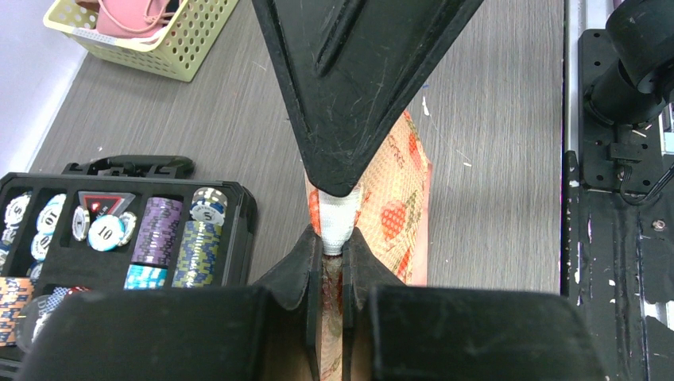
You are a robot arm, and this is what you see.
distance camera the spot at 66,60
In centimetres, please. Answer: 55.2cm
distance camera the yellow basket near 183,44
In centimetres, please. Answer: 45.7cm
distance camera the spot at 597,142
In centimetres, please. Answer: 36.0cm
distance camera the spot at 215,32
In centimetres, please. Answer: 50.8cm
